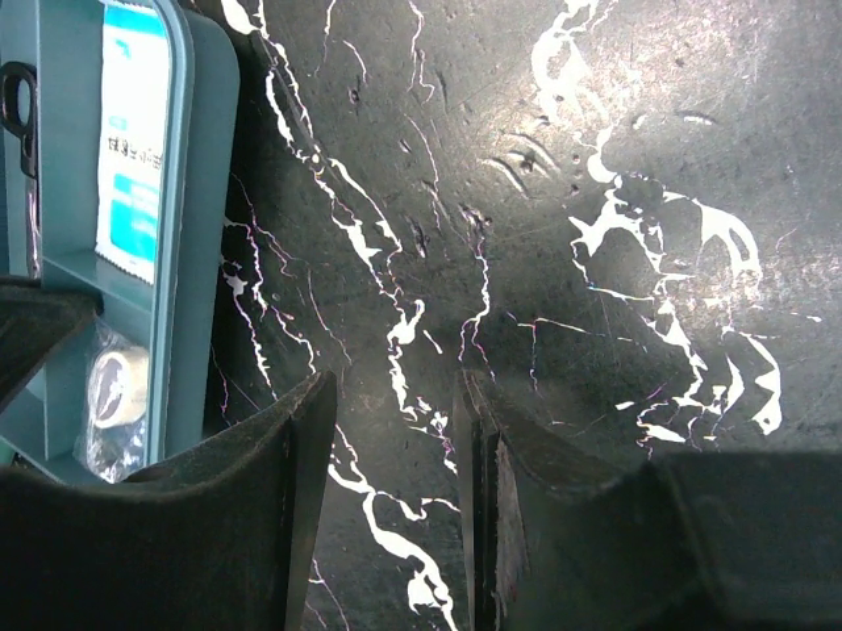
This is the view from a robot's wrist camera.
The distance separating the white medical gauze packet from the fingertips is 16.1 cm.
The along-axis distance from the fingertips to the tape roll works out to 4.1 cm.
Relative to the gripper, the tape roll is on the left.
